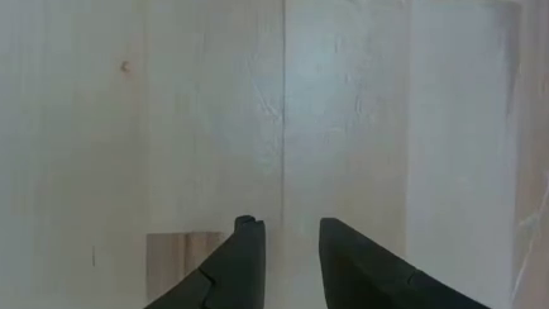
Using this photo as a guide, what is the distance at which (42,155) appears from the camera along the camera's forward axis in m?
0.12

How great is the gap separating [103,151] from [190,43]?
4.2cm

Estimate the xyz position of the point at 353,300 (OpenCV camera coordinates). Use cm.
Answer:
(1.5, 2.8, 8.0)

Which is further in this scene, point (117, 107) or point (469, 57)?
point (469, 57)

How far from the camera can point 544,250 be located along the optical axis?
6.18 inches

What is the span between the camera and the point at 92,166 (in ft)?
0.40

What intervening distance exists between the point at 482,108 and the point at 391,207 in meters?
0.05

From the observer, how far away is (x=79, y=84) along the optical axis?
11.9 centimetres

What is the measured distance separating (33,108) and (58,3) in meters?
0.03

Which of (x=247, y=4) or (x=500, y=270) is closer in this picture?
(x=247, y=4)

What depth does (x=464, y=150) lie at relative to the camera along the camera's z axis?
0.487 ft

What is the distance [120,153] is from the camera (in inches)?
4.82

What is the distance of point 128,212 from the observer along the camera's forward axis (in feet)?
0.41

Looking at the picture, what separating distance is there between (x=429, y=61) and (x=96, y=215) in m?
0.12

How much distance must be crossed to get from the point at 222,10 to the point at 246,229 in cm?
7.1

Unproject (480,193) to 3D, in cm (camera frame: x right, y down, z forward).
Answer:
(7.3, 1.4, 15.0)

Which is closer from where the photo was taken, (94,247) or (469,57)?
(94,247)

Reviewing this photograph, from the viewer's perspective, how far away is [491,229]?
0.15m

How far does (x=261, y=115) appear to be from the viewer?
5.19 inches

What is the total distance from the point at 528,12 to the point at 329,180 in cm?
9.6

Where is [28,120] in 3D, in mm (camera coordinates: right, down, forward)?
(-72, -10, 116)
